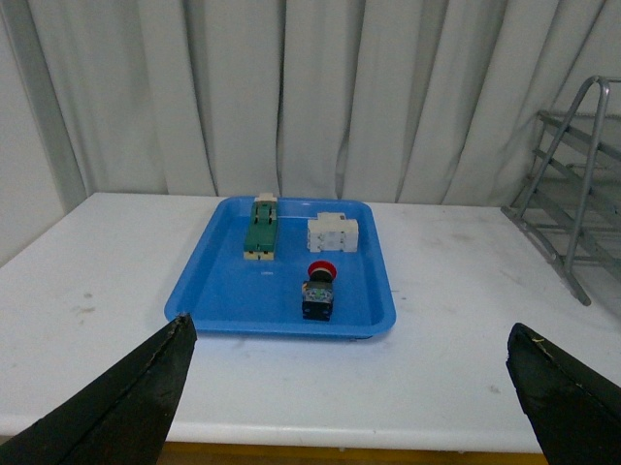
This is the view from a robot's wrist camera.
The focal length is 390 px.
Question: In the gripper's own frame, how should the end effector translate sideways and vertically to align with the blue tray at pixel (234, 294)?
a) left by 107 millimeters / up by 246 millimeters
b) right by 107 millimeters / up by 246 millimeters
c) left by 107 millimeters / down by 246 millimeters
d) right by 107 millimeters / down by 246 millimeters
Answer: c

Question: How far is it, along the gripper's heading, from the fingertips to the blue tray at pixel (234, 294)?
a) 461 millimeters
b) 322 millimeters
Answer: b

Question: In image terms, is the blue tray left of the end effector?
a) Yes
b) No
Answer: a

